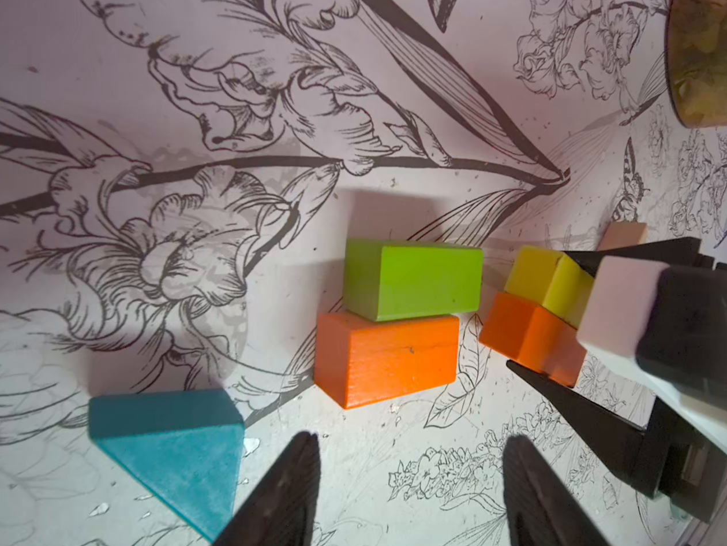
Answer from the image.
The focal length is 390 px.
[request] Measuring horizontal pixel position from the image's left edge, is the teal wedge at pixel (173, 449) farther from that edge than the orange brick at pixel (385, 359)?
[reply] no
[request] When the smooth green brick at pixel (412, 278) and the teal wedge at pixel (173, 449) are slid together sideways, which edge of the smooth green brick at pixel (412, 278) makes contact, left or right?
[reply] left
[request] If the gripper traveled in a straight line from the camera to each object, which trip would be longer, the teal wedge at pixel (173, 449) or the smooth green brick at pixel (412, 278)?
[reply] the smooth green brick
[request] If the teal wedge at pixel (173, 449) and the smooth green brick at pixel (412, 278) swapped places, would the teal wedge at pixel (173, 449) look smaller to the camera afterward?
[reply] yes
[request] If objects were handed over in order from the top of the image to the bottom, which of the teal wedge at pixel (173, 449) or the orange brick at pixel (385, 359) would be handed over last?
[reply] the teal wedge
